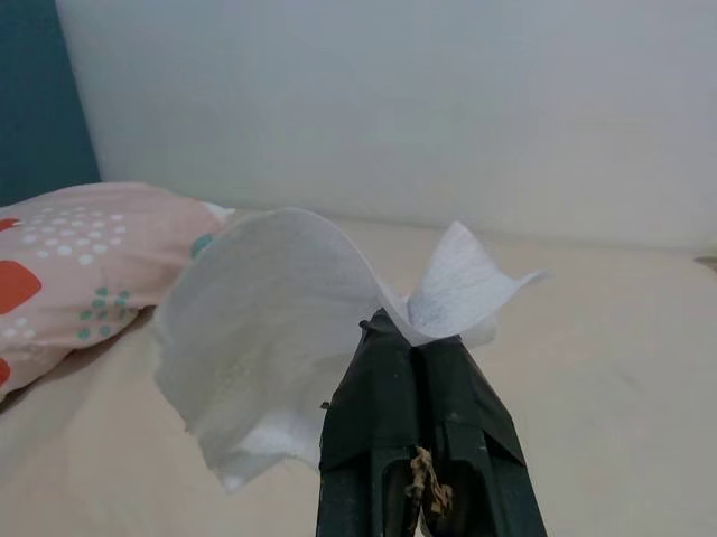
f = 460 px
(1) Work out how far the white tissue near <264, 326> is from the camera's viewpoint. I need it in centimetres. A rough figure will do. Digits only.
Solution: 12
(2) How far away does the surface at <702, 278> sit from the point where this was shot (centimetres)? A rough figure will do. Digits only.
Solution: 72
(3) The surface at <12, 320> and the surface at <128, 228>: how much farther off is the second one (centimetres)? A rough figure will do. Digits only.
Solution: 13
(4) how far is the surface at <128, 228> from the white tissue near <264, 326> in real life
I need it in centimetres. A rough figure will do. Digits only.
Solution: 53
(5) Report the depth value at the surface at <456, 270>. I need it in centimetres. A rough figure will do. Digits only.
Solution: 10
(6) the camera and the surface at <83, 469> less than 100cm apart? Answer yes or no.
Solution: yes
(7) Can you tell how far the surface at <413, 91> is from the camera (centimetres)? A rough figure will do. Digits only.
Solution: 81
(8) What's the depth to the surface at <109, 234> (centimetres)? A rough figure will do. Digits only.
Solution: 56
